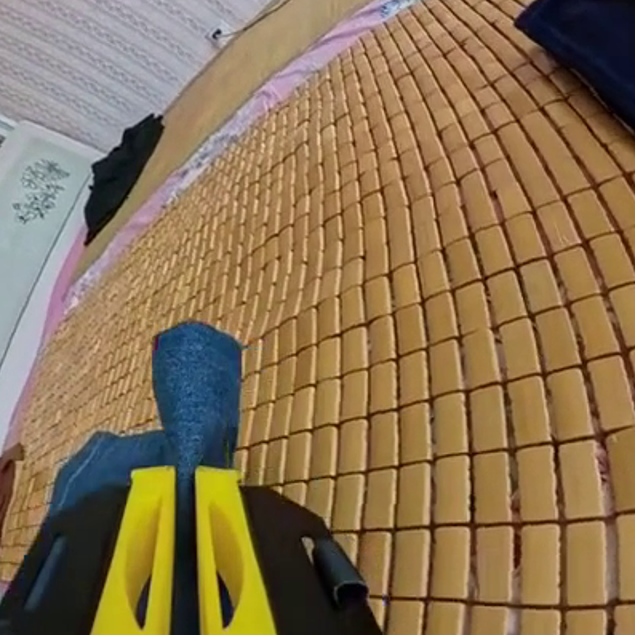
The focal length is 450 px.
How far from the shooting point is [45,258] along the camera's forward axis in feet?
5.823

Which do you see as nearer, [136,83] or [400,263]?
[400,263]

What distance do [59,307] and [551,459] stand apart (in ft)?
5.765

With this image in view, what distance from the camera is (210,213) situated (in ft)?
2.743

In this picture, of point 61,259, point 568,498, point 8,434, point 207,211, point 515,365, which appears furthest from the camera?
point 61,259

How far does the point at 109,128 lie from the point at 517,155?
2.307m

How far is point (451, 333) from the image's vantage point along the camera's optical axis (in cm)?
33.5

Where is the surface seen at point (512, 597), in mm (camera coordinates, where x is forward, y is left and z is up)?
(206, -116, -137)

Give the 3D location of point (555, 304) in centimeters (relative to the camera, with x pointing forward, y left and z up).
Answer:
(29.2, -15.8, 1.8)

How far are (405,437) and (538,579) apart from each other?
13.3 cm

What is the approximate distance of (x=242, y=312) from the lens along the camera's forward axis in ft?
1.888

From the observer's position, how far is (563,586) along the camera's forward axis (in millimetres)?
195

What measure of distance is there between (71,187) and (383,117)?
77.18 inches

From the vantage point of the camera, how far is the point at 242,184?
0.788m

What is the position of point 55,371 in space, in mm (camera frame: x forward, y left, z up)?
(1177, 769, -127)

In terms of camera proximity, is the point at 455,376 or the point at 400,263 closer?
the point at 455,376

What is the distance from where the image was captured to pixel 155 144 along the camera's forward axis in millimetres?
1743

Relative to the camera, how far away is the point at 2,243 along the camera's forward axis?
5.445 feet

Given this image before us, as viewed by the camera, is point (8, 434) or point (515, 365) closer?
point (515, 365)

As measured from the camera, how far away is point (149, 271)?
0.937 metres

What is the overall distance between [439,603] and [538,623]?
0.200 feet

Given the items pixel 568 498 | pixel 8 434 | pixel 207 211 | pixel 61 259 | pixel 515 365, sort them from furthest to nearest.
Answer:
pixel 61 259, pixel 8 434, pixel 207 211, pixel 515 365, pixel 568 498

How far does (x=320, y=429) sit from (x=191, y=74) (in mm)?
2108
